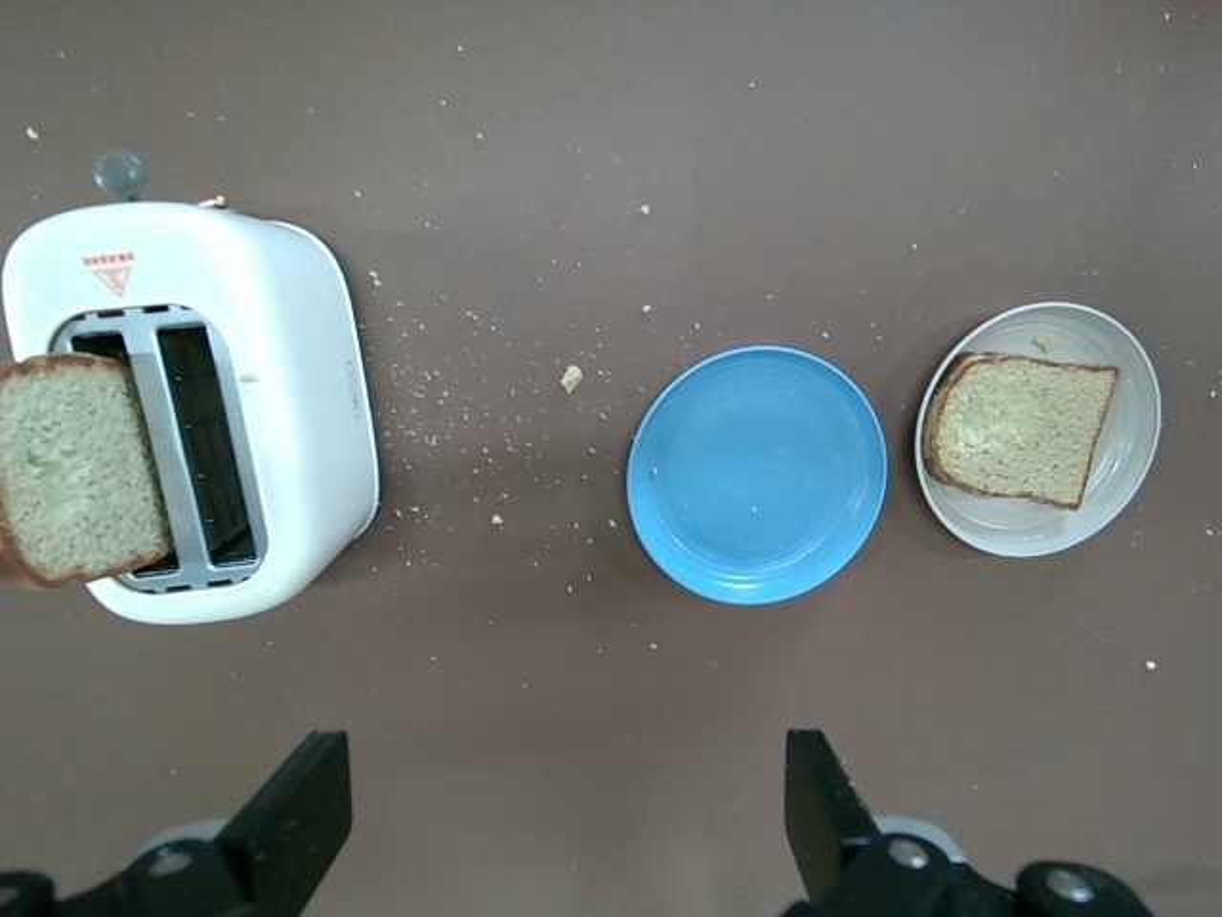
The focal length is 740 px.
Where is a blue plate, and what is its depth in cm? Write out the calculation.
Pixel: (757, 463)
Endpoints: (663, 569), (850, 382)
Apparent size = √((850 - 663)² + (569 - 382)²) = 264 px
Actual size ≈ 19.8 cm
Distance = focal length × actual size / apparent size = 740 × 19.8 / 264 = 55.5 cm
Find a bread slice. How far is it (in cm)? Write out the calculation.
Pixel: (83, 511)
Endpoints: (85, 356), (85, 581)
Apparent size = 581 - 356 = 225 px
Actual size ≈ 10.7 cm
Distance = focal length × actual size / apparent size = 740 × 10.7 / 225 = 35.2 cm
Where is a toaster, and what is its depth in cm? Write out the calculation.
Pixel: (222, 306)
Endpoints: (153, 204), (248, 613)
Apparent size = √((248 - 153)² + (613 - 204)²) = 420 px
Actual size ≈ 21.4 cm
Distance = focal length × actual size / apparent size = 740 × 21.4 / 420 = 37.7 cm
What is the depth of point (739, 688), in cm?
61.4
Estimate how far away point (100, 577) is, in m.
0.351
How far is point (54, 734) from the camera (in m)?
0.575
